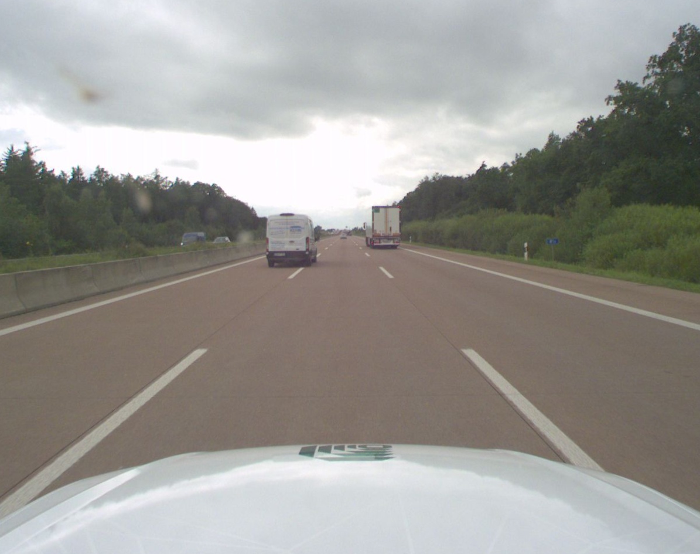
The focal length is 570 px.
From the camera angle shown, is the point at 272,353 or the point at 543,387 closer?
the point at 543,387

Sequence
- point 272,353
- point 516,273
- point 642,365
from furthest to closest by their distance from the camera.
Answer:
point 516,273 > point 272,353 > point 642,365

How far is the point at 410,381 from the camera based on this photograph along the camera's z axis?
5.93 m

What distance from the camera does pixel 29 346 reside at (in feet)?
25.9

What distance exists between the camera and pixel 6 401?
5535mm

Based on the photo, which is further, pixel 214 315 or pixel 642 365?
pixel 214 315

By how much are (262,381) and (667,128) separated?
54.8m

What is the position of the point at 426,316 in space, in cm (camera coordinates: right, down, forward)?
(133, 66, 1033)

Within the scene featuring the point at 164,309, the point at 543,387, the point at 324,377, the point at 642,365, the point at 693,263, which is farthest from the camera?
the point at 693,263

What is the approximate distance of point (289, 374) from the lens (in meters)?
6.18

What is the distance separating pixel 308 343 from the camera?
25.7 feet

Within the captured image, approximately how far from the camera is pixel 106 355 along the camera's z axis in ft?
24.1

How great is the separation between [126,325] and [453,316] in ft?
18.6

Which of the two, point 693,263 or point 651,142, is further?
point 651,142

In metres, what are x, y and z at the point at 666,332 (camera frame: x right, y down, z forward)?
(4.62, 0.77, 8.55)

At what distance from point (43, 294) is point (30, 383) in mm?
7283

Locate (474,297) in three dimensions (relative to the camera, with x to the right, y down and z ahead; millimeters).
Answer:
(2813, 426, 13170)

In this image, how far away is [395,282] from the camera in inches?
668

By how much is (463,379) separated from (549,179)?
78269mm

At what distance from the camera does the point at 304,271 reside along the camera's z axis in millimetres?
22890

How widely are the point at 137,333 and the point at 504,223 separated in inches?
1713

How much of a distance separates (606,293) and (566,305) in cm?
273

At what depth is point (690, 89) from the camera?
1991 inches
